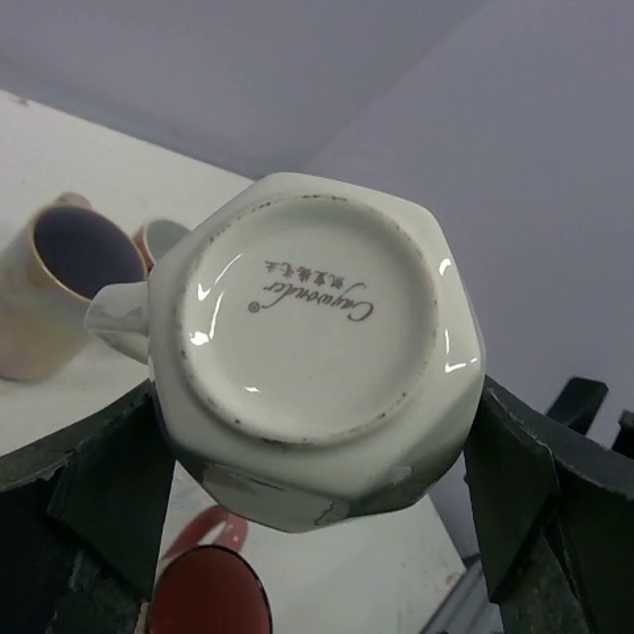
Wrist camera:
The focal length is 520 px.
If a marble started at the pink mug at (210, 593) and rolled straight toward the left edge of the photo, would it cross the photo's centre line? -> No.
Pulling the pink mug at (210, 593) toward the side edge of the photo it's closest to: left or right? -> Left.
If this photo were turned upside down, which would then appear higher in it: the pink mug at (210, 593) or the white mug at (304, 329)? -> The pink mug.
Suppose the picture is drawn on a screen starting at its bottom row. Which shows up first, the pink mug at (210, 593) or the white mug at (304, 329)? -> The pink mug.
